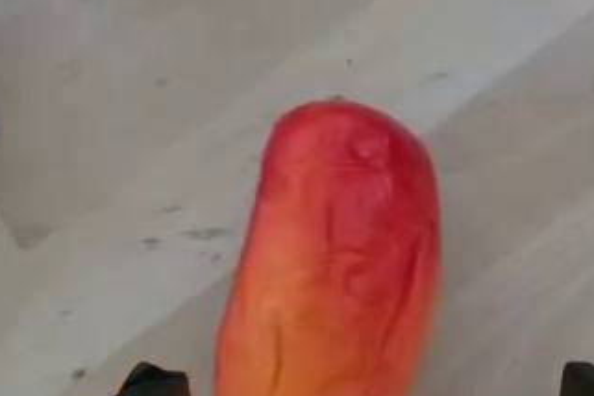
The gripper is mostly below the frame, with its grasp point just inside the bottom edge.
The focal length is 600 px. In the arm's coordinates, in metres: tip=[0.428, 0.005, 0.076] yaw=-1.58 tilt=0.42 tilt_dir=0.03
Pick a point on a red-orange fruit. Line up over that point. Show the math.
Red-orange fruit: at (328, 317)
Spot straight below the gripper: (365, 369)
Offset right in the picture ≈ -0.009 m
Offset up in the picture ≈ 0.012 m
Picture right, in the arm's axes = (cos(yaw), sin(yaw)) = (cos(-1.58), sin(-1.58)) = (-0.009, -1.000)
Picture up, in the arm's axes = (-sin(yaw), cos(yaw)) = (1.000, -0.009)
Move = offset right · picture right + offset up · picture up = -0.009 · (-0.009, -1.000) + 0.012 · (1.000, -0.009) = (0.012, 0.009) m
Target = tip + move = (0.428, 0.005) + (0.012, 0.009) = (0.440, 0.014) m
Length of the move = √(0.012² + 0.009²) = 0.015 m
Lined up before moving (within 0.02 m)? 0.015 < 0.02, so yes
